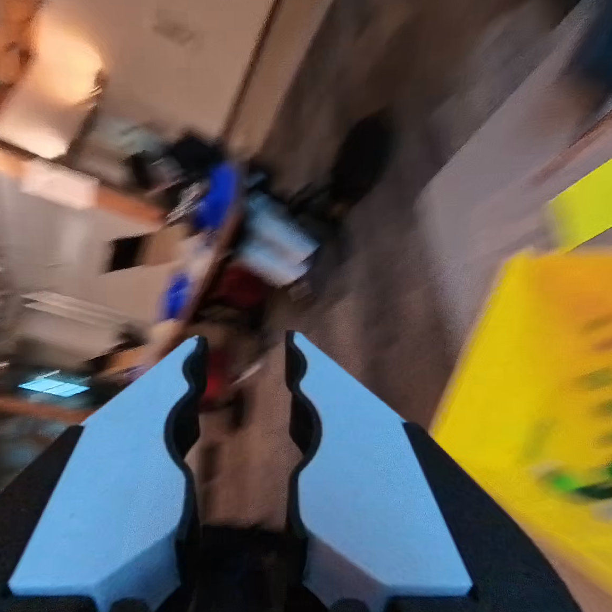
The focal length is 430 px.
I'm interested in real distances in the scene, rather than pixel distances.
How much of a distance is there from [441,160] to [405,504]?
7.094ft

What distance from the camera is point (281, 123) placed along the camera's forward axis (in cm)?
474.3

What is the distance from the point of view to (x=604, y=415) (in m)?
0.416

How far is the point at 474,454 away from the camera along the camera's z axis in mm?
446

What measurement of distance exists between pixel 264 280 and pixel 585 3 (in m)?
2.466

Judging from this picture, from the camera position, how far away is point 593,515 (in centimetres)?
37.9

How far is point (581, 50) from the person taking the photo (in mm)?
526

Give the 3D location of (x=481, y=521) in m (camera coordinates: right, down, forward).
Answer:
(0.029, 0.037, 0.072)

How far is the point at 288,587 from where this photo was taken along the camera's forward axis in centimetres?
109.2

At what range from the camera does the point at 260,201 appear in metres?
2.674

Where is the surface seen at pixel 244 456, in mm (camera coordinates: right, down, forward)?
(-465, 1119, 2955)

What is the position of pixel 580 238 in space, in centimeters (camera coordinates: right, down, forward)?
(27.9, -6.1, 51.2)

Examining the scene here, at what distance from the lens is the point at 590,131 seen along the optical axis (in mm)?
551

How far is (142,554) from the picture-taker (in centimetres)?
5.9

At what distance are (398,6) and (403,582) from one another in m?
3.487
